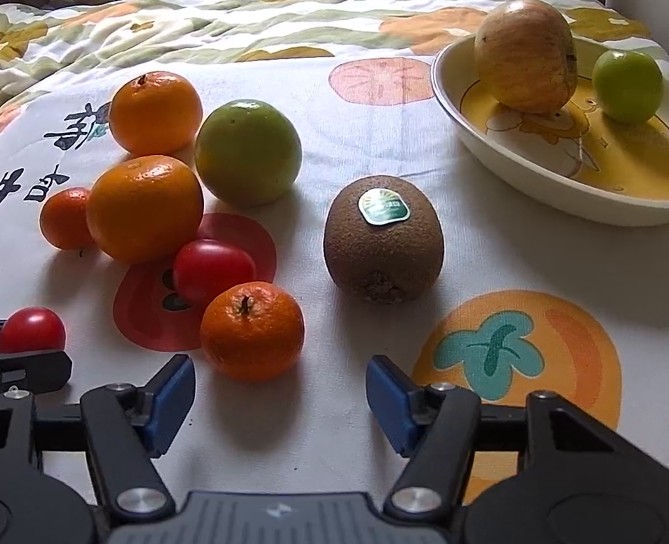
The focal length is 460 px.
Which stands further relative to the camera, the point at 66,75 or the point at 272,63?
the point at 66,75

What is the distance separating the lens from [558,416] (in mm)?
85

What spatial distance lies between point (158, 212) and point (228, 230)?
1.72 inches

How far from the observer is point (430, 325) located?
18.9 cm

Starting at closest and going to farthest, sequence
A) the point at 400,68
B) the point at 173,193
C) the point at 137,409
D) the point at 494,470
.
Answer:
the point at 137,409 → the point at 494,470 → the point at 173,193 → the point at 400,68

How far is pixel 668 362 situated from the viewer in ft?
0.540

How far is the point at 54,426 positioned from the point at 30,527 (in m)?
0.038

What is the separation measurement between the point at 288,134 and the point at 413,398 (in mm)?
159

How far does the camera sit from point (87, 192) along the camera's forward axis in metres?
0.219

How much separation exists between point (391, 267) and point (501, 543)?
12.9 cm

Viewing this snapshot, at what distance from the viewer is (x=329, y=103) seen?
305 mm

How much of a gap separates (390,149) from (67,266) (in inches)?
7.61

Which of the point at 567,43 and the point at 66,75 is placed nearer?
the point at 567,43

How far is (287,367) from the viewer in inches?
6.68

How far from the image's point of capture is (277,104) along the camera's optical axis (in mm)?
308

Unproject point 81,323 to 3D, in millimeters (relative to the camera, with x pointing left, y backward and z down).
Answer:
(119, -199, 26)

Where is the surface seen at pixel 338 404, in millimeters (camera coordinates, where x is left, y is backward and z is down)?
(-2, -170, 49)

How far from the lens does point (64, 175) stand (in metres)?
0.280

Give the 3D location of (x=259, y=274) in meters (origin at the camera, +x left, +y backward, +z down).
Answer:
(0.034, -0.212, 0.001)

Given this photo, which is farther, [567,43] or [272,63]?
[272,63]

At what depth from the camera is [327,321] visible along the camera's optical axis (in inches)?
7.62

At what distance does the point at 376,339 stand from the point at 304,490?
0.066 m

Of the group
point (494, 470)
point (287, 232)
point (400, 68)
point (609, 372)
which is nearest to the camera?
point (494, 470)
